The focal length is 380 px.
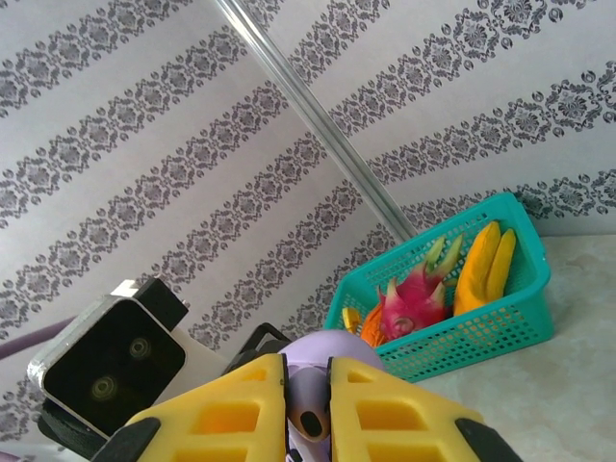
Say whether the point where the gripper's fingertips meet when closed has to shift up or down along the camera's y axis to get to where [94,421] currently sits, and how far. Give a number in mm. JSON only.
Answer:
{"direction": "down", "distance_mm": 32}

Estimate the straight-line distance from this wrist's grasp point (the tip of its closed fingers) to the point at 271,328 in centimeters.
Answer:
11.1

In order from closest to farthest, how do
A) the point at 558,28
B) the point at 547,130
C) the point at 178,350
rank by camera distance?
the point at 178,350
the point at 558,28
the point at 547,130

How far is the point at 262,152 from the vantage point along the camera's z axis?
789 mm

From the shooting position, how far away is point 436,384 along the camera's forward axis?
20.91 inches

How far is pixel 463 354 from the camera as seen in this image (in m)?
0.50

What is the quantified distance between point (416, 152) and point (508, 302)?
373 mm

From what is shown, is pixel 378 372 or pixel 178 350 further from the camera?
pixel 178 350

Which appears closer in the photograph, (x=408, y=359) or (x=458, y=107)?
(x=408, y=359)

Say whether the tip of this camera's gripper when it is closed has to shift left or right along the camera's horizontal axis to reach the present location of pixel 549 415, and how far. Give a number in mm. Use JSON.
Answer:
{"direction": "right", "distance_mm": 255}

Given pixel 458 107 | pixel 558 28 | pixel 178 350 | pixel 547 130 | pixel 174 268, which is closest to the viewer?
pixel 178 350

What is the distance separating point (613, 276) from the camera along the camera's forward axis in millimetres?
477

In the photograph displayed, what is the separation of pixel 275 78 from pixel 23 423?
0.77 meters

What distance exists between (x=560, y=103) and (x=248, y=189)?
1.768ft

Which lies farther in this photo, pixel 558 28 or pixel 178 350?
pixel 558 28

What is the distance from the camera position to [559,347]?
0.45m

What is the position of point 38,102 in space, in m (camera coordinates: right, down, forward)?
(-0.455, -0.224, 0.633)

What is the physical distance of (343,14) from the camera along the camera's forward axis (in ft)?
1.98

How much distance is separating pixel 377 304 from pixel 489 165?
29.9cm

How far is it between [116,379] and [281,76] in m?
0.76

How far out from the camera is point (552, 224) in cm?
59.8

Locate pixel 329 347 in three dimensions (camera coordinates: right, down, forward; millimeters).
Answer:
(6, 32, 107)

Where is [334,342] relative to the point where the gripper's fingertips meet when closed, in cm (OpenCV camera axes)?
(0.7, -0.5, 1.5)

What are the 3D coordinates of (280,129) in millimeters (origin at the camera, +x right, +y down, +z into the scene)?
(-59, -225, 807)

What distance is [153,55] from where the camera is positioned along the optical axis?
709mm

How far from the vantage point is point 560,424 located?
383mm

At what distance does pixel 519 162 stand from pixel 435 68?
18.7 cm
